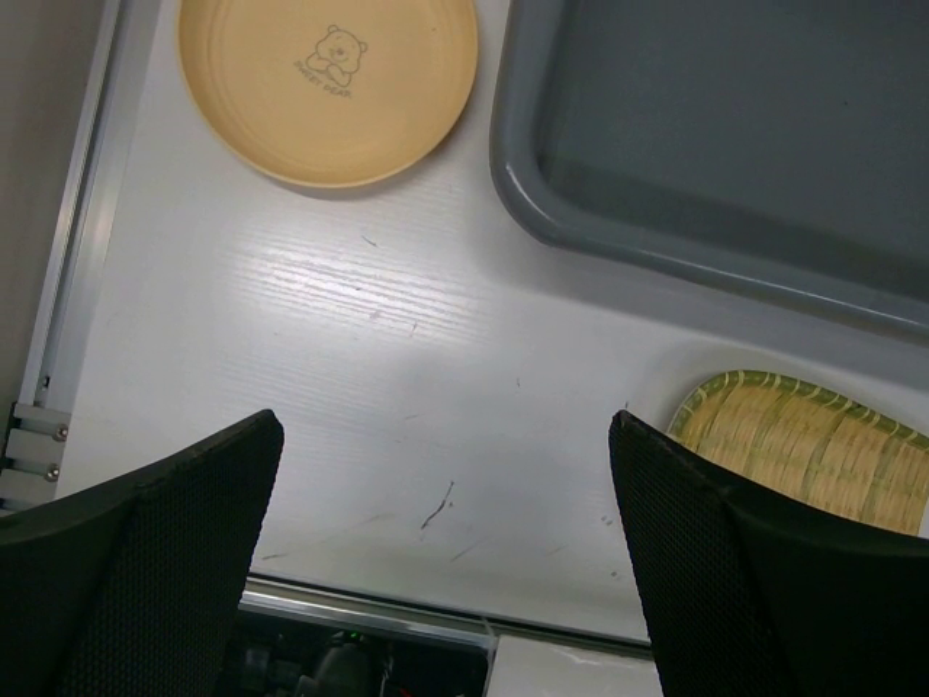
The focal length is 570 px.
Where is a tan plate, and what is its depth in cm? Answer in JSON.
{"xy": [330, 93], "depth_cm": 39.4}
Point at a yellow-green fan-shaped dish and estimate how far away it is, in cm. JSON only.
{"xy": [788, 434], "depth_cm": 41.6}
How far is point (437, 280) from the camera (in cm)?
40.5
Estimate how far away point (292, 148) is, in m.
0.391
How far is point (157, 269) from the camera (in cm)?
39.3
